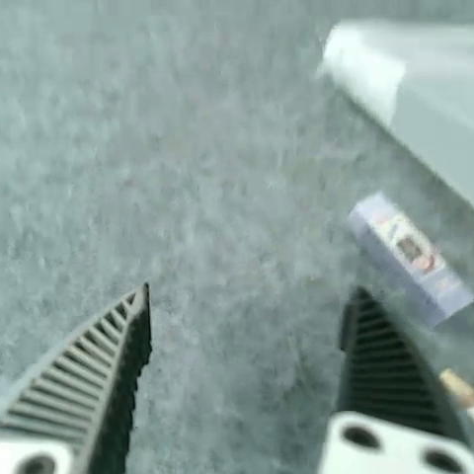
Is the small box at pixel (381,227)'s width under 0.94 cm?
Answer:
no
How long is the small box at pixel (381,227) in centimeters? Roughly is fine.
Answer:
about 6 cm
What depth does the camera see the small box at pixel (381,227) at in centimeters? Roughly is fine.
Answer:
about 18 cm
